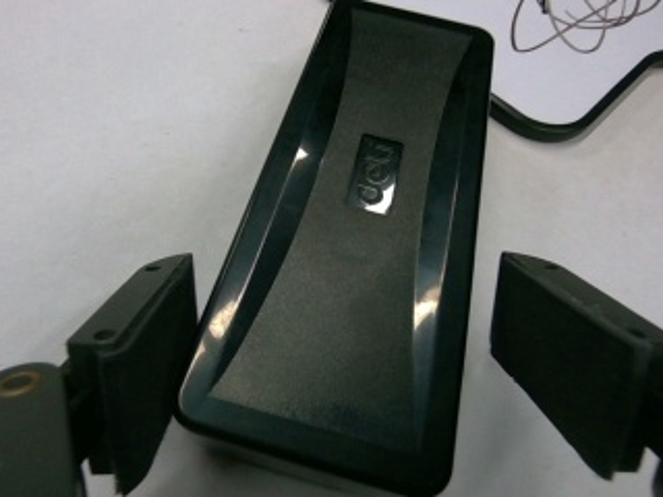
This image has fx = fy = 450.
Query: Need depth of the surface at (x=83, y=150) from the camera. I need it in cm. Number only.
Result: 13.0
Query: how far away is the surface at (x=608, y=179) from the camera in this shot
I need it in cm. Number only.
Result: 14.8
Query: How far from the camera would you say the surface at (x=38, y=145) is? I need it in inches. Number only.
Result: 5.1
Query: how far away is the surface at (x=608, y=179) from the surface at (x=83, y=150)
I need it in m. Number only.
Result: 0.164
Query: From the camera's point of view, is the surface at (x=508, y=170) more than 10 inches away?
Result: No.
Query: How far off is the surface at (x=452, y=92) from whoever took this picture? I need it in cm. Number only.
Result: 12.0
